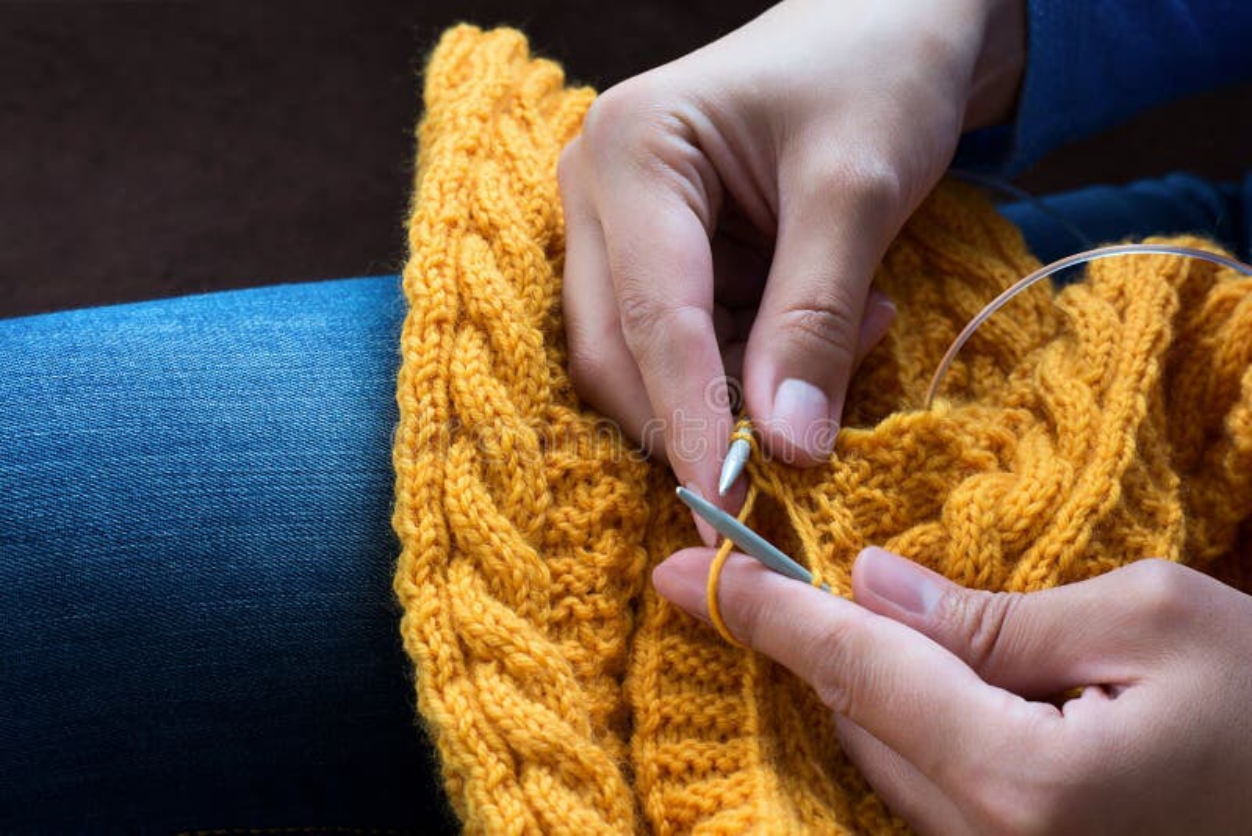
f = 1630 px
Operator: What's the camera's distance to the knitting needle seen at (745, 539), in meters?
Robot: about 0.324 m
